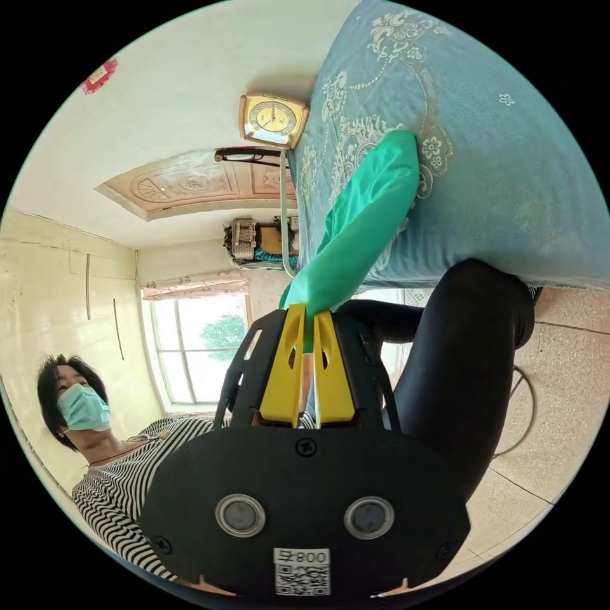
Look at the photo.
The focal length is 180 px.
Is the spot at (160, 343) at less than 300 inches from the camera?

Yes

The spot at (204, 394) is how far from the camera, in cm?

379.5 centimeters

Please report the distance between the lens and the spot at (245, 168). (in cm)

142.6 centimeters

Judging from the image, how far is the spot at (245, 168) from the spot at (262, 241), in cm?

133.1 centimeters

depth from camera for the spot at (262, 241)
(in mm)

2710 millimeters

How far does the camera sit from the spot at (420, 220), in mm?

233 millimeters

